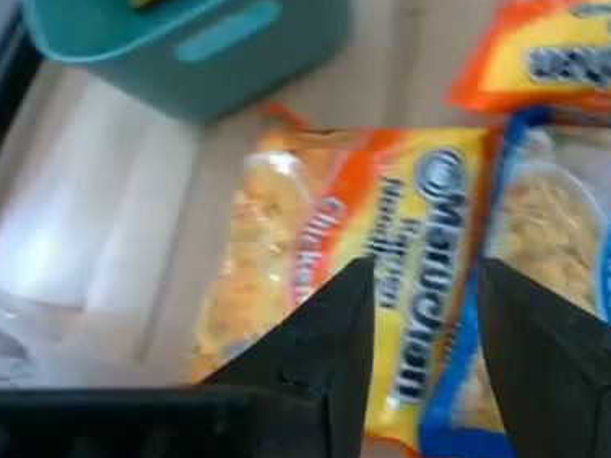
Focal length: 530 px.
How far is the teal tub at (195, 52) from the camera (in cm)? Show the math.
True span ≈ 14.5 cm
Opposite edges: (23, 6), (348, 6)
Apparent span = 348 - 23 = 325 px
Depth = focal length * true span / apparent span = 530 * 14.5 / 325 = 23.6 cm
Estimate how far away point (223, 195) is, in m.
0.266
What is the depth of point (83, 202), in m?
0.282
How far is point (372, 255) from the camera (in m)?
0.204
